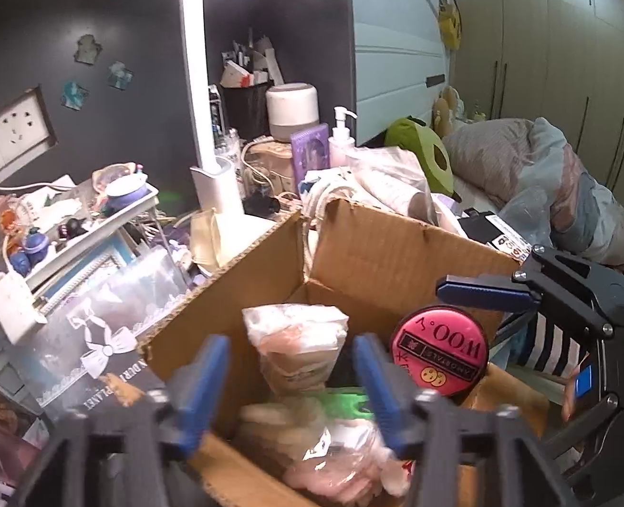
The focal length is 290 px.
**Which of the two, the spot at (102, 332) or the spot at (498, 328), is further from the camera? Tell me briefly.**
the spot at (102, 332)

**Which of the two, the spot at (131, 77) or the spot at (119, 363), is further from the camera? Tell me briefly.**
the spot at (131, 77)

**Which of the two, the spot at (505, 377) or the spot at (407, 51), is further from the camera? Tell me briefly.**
the spot at (407, 51)

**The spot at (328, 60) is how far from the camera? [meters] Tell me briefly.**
Somewhere near 0.431 metres.

